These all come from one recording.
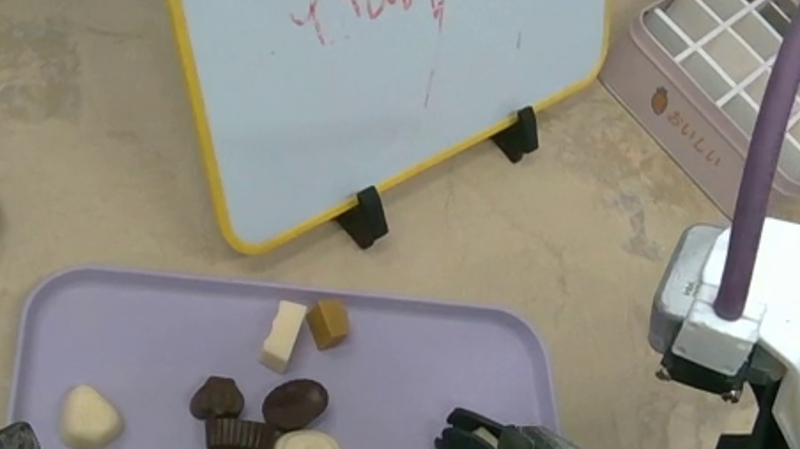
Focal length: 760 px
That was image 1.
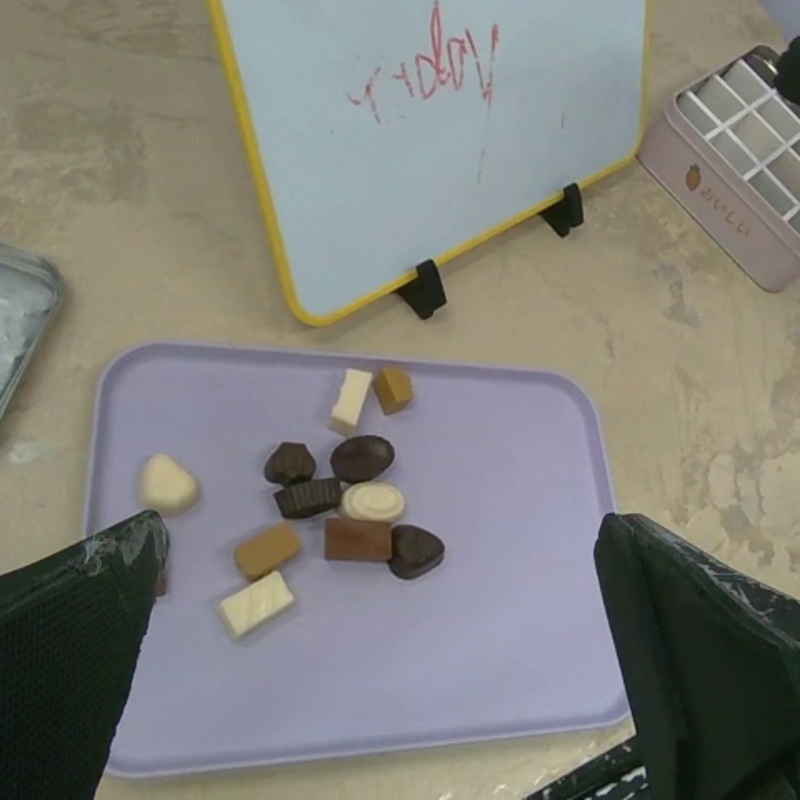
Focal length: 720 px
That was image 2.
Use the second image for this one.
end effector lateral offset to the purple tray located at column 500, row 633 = 0.046 m to the right.
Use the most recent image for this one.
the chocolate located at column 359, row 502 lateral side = Left.
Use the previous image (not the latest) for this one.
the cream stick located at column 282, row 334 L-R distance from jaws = 0.014 m to the left.
